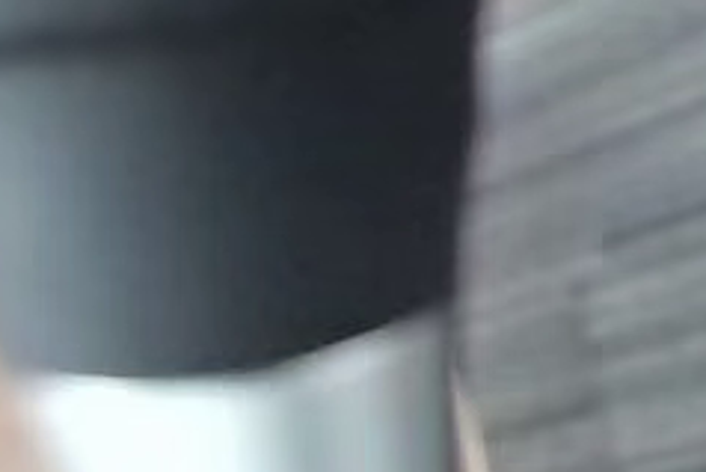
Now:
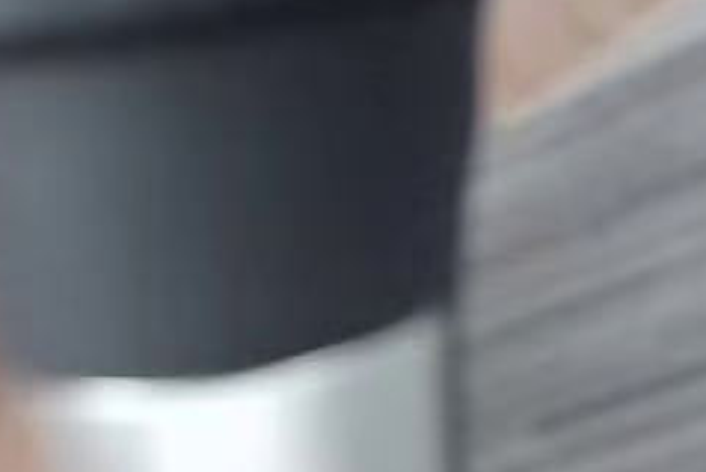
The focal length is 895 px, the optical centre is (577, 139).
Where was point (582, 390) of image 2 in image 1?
[641, 209]
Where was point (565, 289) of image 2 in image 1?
[625, 115]
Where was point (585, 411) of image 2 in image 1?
[644, 228]
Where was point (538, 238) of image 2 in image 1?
[600, 67]
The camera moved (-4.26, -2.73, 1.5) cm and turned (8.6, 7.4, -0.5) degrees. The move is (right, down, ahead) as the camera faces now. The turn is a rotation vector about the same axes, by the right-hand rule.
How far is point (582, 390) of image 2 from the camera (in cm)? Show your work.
In image 1: (641, 209)
Lens distortion: small
Corrected for the turn = (641, 209) rotated by (-8.6, -7.4, 0.5) degrees = (524, 347)
Parallax in x = 524 - 582 = -58 px
Pixels from centre = 524 - 577 = -53 px
Depth = (focal length * move right - pixels from centre * move ahead) / parallax = (895 * (-4.26) - (-53) * 1.5) / (-58) = (-3812.7 - (-79.5)) / (-58) = -3733.2 / (-58) = 64.4 cm
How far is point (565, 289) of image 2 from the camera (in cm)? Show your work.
In image 1: (625, 115)
Lens distortion: small
Corrected for the turn = (625, 115) rotated by (-8.6, -7.4, 0.5) degrees = (509, 250)
Parallax in x = 509 - 565 = -56 px
Pixels from centre = 509 - 577 = -68 px
Depth = (focal length * move right - pixels from centre * move ahead) / parallax = (895 * (-4.26) - (-68) * 1.5) / (-56) = (-3812.7 - (-102)) / (-56) = -3710.7 / (-56) = 66.3 cm
